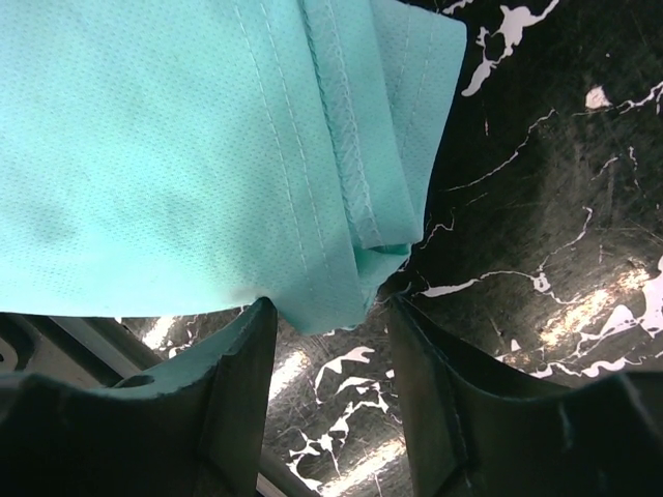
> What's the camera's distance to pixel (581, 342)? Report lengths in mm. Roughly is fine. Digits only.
137
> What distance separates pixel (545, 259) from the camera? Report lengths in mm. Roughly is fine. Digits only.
131
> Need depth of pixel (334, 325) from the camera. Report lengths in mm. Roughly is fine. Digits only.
125
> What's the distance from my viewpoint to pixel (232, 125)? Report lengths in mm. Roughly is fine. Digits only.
105
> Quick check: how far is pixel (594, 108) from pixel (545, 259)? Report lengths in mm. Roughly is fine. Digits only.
47
